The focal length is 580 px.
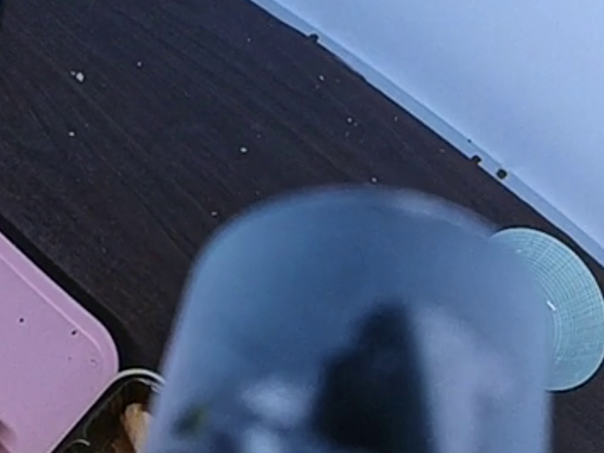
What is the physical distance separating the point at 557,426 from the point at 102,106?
0.394 m

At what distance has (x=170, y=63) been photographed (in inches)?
16.95

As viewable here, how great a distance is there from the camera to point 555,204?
47.1cm

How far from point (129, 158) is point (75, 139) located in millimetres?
41

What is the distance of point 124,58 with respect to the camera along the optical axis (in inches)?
16.58

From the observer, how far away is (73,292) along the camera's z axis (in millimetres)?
322

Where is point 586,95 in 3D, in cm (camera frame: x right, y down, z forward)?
(21.6, -9.8, 39.3)

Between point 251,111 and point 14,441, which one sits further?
point 251,111

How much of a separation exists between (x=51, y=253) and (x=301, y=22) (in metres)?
0.307

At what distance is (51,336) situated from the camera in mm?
302

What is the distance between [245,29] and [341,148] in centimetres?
14.0

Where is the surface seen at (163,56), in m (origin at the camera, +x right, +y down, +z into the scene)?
(-0.109, -0.133, 0.432)

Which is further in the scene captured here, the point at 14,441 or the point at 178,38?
the point at 178,38

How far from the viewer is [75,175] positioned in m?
0.361

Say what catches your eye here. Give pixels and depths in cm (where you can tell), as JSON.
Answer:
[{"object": "blurred translucent cylinder", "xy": [350, 428]}, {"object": "pale round disc", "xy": [569, 309], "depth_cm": 35.9}]

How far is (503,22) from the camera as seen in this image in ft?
1.309

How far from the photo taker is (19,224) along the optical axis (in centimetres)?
33.3

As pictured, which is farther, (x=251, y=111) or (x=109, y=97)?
(x=251, y=111)
